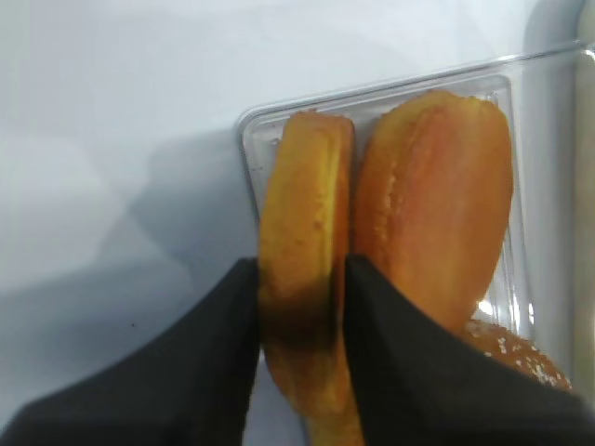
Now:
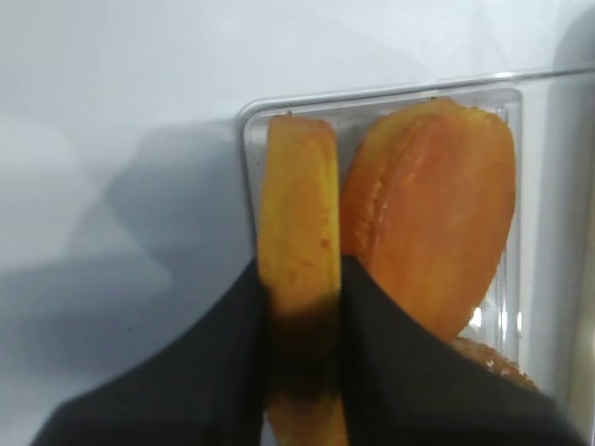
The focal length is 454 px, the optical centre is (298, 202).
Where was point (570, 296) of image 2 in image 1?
[577, 271]
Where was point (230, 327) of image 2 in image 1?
on the gripper
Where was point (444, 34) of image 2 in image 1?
[428, 29]
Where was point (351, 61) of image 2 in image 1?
[341, 63]
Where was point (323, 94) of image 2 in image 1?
[317, 96]
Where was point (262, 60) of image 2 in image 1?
[258, 70]
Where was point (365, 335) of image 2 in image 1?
on the gripper
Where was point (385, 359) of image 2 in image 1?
on the gripper
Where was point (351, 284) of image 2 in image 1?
on the gripper
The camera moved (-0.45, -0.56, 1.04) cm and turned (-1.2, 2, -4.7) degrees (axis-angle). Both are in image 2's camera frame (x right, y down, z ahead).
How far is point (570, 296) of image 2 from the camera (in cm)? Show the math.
Same point in image 1: (577, 271)
Lens distortion: small
With the camera's turn undone = (577, 271) rotated by (1.2, -2, 4.7) degrees = (549, 281)
Disparity in x = 549 − 570 = -21 px
Pixels from centre = 549 − 298 = 251 px
Depth = (focal length × move right − pixels from centre × move ahead) ÷ disparity = (454 × (-0.45) − 251 × 1.04) ÷ (-21) = (-204.3 − 261.04) ÷ (-21) = -465.34 ÷ (-21) = 22.2 cm
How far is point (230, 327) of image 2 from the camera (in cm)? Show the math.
Same point in image 1: it moves with the camera, so can't triangulate
Estimated depth ≈ 8.2 cm
